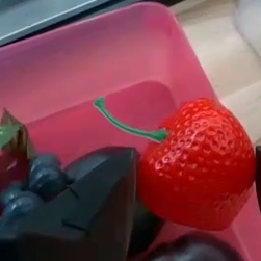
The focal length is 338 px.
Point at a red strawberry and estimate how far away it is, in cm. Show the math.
Location: (197, 162)
Edge pixels: (174, 111), (174, 222)
Size in the image = 222 − 111 = 111 px
Physical size ≈ 3.3 cm
Depth = focal length × physical size ÷ size in the image = 338 × 3.3 ÷ 111 = 10.0 cm
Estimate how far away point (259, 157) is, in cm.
10.1
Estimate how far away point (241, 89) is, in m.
0.24
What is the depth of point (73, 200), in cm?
6.9
